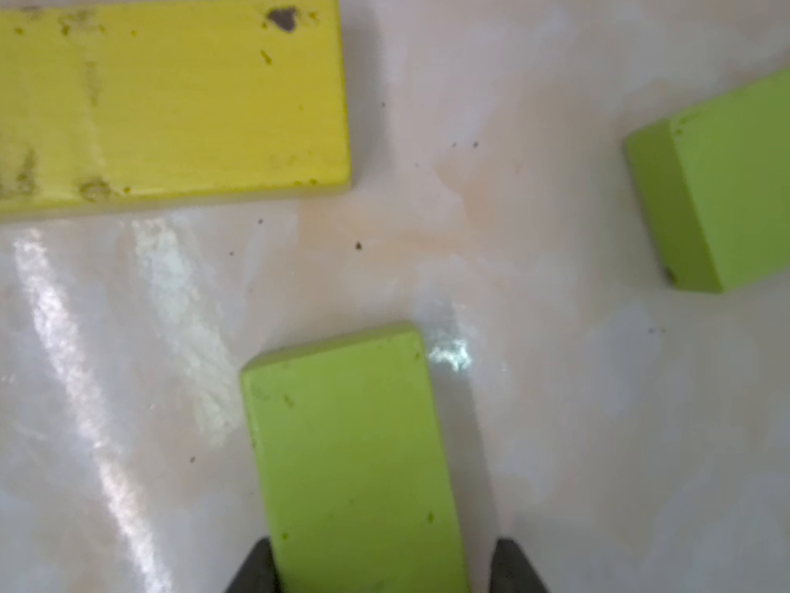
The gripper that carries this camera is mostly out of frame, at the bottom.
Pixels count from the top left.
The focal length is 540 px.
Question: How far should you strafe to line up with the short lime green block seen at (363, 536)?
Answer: 0.6 cm left

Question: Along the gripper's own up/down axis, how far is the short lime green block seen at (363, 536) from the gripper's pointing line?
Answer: 1.6 cm up

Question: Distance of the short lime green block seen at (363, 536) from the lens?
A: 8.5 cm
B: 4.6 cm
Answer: A

